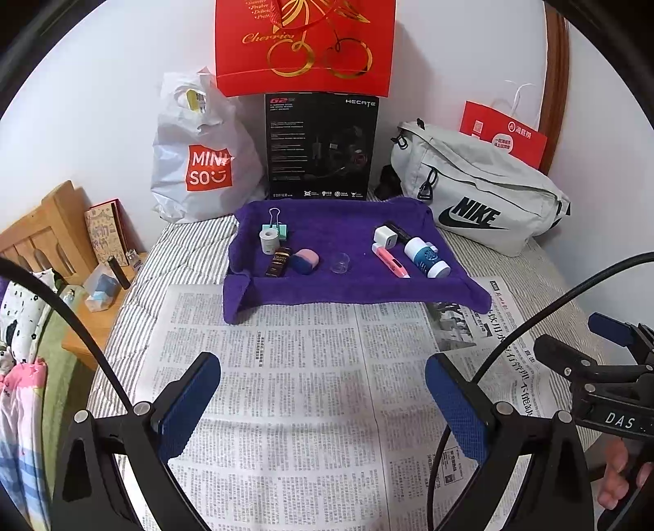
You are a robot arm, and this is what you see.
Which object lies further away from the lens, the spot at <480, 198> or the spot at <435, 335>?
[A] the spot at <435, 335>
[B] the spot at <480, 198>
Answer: [B] the spot at <480, 198>
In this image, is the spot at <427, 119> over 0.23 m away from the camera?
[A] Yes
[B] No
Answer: [A] Yes
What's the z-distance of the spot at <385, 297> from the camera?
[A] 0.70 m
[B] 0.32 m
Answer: [B] 0.32 m
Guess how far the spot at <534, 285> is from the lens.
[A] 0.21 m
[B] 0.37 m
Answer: [B] 0.37 m
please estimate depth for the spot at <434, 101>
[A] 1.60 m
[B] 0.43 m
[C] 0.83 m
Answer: [B] 0.43 m
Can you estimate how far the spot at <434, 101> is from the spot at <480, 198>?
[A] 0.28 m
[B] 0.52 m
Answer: [A] 0.28 m
